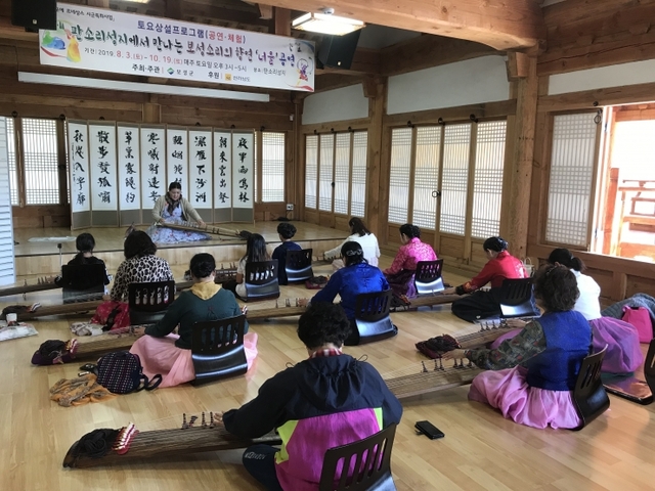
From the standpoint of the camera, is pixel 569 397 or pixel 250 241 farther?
pixel 250 241

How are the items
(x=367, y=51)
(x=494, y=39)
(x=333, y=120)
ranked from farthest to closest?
(x=333, y=120), (x=367, y=51), (x=494, y=39)

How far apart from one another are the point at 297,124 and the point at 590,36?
6290 millimetres

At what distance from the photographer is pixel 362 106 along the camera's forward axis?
28.0 ft

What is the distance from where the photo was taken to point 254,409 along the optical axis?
1.87 meters

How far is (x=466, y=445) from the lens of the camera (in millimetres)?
2508

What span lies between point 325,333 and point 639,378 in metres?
2.62

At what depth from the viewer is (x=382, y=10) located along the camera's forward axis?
4168 mm

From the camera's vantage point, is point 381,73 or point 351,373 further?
point 381,73

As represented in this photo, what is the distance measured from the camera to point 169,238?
720cm

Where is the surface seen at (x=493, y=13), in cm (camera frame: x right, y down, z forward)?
(155, -215, 487)

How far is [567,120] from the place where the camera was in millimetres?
5328

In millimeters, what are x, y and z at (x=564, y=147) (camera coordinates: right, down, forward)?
(2440, -1007, 5398)

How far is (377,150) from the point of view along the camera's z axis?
26.7 feet

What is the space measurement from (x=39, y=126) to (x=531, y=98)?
287 inches

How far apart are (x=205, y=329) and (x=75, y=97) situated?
7093 mm

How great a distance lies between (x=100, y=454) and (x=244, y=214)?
303 inches

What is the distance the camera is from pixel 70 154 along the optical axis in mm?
8125

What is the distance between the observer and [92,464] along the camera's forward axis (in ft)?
7.29

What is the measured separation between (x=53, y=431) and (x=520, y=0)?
17.2ft

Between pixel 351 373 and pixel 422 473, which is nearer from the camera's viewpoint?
pixel 351 373

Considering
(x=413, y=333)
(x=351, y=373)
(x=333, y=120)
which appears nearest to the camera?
(x=351, y=373)

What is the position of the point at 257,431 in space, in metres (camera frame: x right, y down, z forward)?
(-0.26, 0.69, 1.95)
